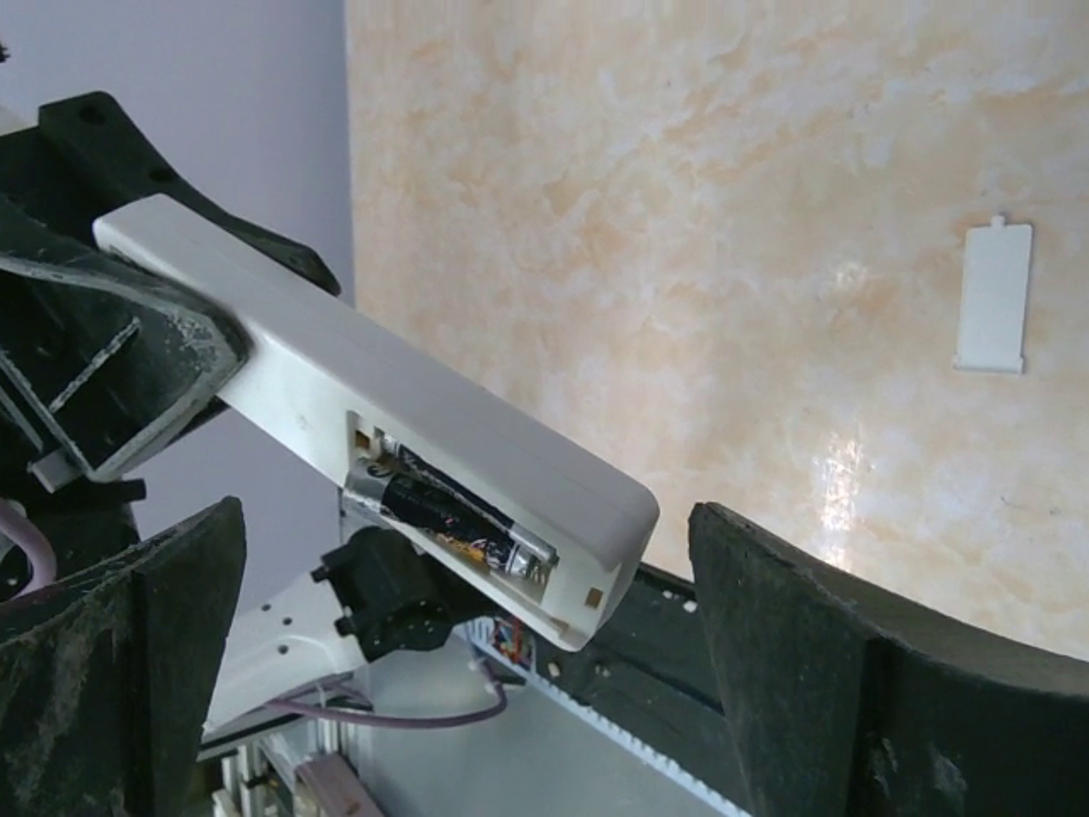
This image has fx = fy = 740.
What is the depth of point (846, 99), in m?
0.347
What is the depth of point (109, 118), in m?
0.219
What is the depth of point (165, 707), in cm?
10.9
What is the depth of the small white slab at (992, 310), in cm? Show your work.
Actual size ≈ 6.5 cm
Edge pixels: (988, 372), (999, 216)
Apparent size = √((999 − 988)² + (372 − 216)²) = 156 px
Distance from the camera = focal length × actual size ÷ apparent size = 740 × 6.5 ÷ 156 = 30.8 cm
